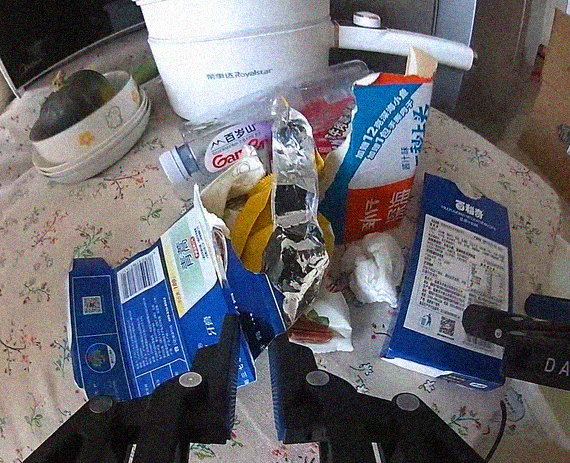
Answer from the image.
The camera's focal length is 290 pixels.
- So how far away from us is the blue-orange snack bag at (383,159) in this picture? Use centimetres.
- 17.3 cm.
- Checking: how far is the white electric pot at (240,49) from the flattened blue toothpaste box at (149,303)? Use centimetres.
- 23.5 cm.
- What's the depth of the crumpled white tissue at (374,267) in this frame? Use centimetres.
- 18.2 cm.
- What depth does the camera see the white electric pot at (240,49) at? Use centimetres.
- 23.9 cm.
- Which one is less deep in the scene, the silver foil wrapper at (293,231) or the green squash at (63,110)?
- The silver foil wrapper.
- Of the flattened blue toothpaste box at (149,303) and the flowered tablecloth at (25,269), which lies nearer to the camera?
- The flattened blue toothpaste box.
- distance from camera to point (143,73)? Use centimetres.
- 31.9 cm.
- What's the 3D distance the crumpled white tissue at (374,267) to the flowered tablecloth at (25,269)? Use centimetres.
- 32.5 cm.
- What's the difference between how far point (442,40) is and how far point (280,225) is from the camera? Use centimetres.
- 15.1 cm.
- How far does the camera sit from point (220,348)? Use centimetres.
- 9.2 cm.
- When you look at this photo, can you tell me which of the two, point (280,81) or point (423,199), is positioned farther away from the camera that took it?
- Point (280,81).
